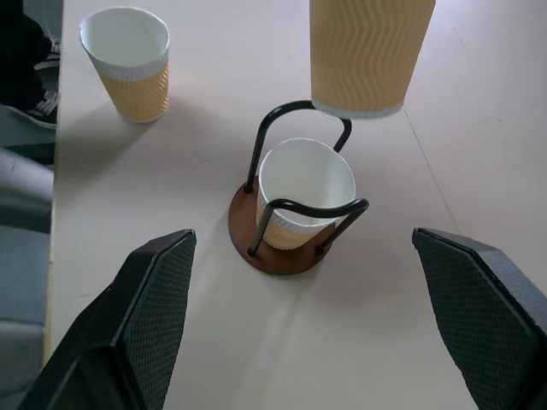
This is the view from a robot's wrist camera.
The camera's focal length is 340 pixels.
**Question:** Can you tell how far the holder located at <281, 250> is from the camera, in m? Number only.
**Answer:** 0.310

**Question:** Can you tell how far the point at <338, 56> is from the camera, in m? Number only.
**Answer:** 0.174

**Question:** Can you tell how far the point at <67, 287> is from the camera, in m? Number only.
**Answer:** 0.277

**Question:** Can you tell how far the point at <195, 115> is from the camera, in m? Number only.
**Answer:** 0.370

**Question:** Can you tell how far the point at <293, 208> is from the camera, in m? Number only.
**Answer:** 0.210

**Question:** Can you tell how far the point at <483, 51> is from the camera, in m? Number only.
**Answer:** 0.531

